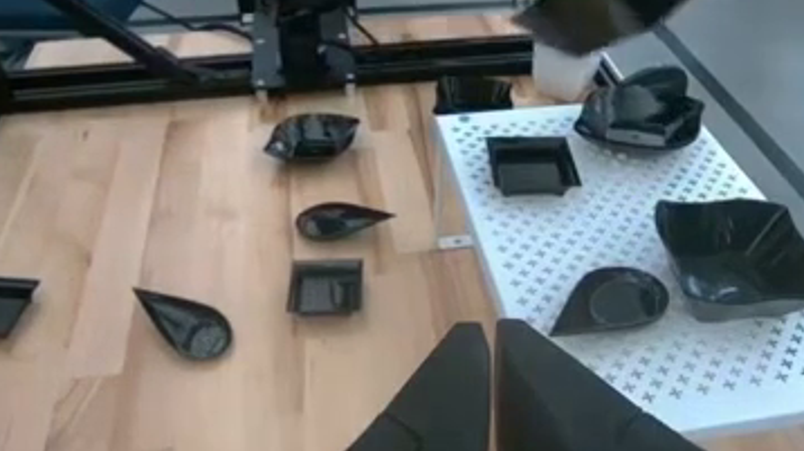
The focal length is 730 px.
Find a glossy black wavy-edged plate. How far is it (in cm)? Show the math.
Position in the image: (311, 135)
Edges: (270, 137), (353, 137)
Apparent span = 353 - 270 = 83 px
Physical span ≈ 8.7 cm
Distance = focal length × physical span / apparent span = 730 × 8.7 / 83 = 76.5 cm
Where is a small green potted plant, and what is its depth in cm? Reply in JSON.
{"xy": [555, 86], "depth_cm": 87.2}
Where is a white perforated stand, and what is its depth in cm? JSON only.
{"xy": [735, 378], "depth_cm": 40.7}
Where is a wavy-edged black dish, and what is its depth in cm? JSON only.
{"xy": [751, 270], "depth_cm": 43.4}
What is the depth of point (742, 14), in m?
3.129
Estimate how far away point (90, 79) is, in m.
0.878
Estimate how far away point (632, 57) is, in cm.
284.3
